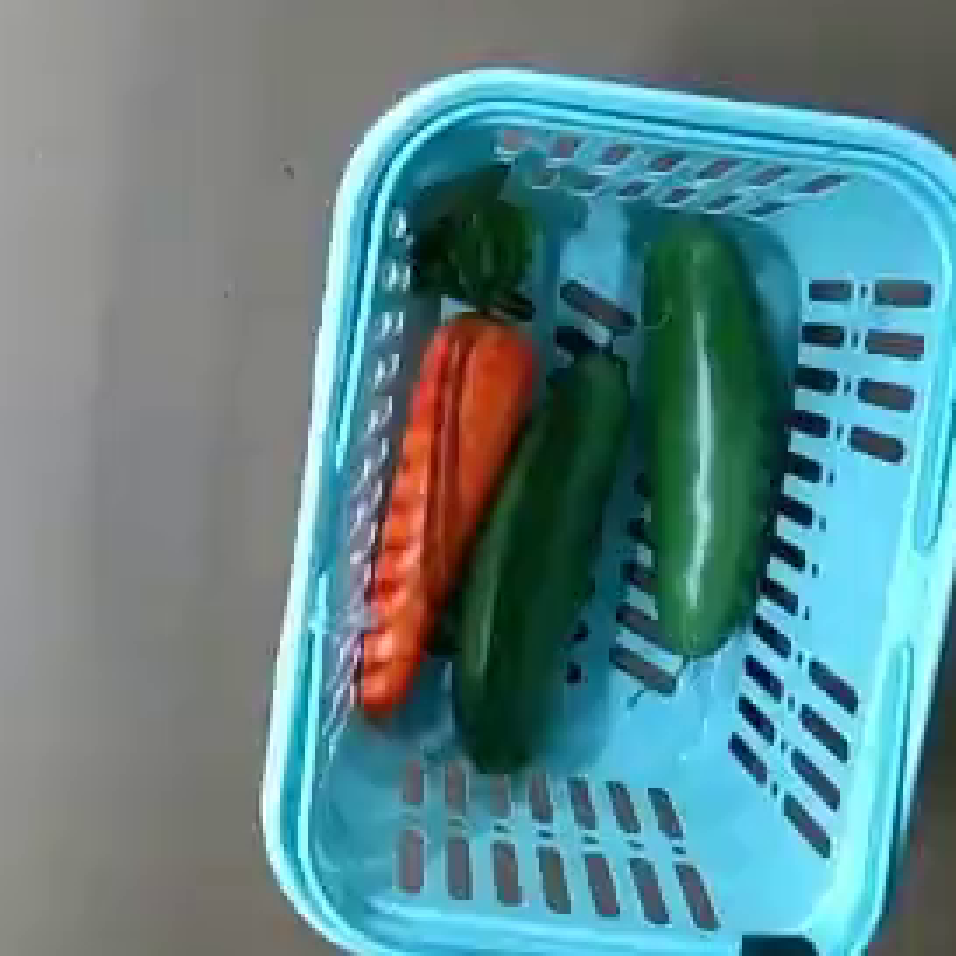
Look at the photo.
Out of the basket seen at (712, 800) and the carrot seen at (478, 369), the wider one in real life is the basket.
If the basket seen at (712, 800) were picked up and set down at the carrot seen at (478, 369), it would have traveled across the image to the left.
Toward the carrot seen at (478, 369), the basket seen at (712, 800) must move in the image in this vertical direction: up.
